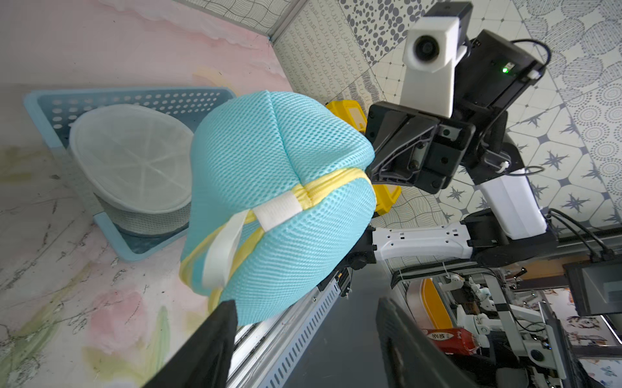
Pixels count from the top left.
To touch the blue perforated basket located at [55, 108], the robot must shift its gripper 31 centimetres to the left, 5 centimetres up and 22 centimetres forward.
